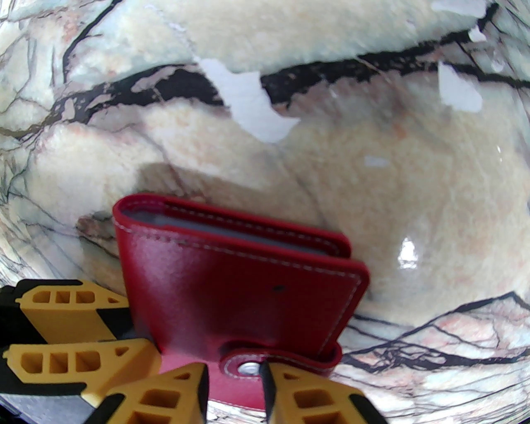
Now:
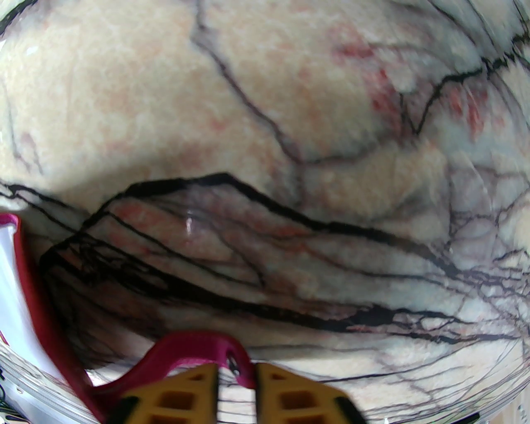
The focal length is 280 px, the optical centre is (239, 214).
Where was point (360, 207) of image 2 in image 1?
out of view
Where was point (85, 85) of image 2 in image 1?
[451, 228]
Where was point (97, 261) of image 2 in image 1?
[398, 357]
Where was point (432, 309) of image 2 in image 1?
out of view
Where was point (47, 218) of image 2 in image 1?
[357, 333]
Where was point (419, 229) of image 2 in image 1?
out of view
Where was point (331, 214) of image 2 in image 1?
out of view
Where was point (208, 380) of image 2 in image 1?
on the gripper
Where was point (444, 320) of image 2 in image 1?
out of view
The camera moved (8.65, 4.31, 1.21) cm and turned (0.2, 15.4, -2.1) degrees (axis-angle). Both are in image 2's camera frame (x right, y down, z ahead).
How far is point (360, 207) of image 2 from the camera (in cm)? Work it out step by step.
In image 1: out of view, so can't triangulate
Depth by eye ≈ 7.0 cm
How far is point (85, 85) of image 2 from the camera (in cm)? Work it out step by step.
In image 1: (451, 228)
Lens distortion: too large to triangulate
Depth by eye ≈ 6.3 cm
